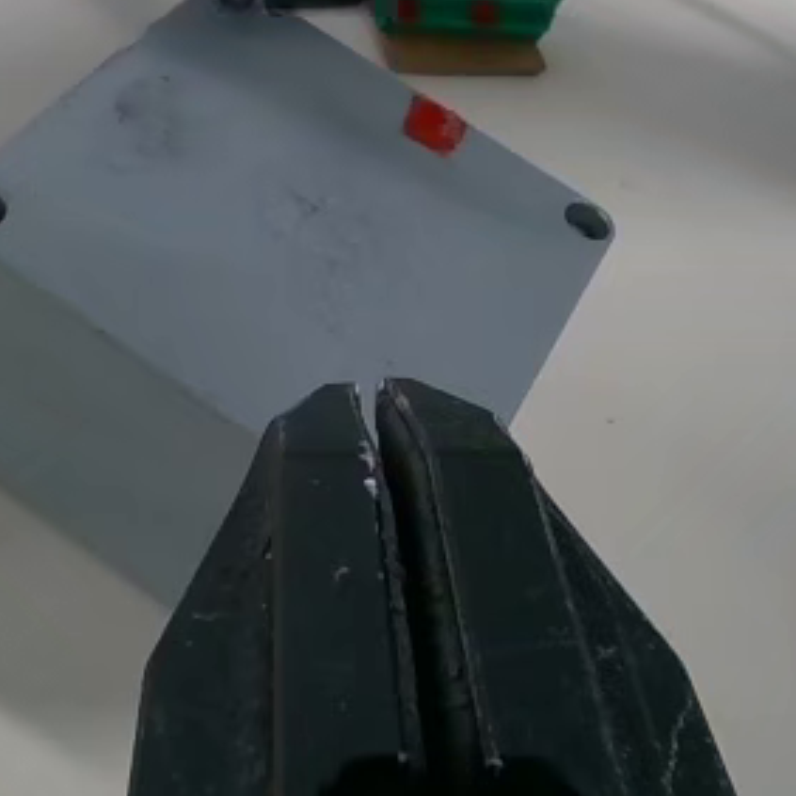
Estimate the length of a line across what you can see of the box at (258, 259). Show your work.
Real size ~ 8.0 cm
Endpoints: (79, 541), (381, 67)
Apparent size = sqrt((381 - 79)**2 + (541 - 67)**2) = 562 px
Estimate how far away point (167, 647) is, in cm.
6.4
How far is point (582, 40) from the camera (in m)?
0.275
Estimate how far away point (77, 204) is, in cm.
13.4
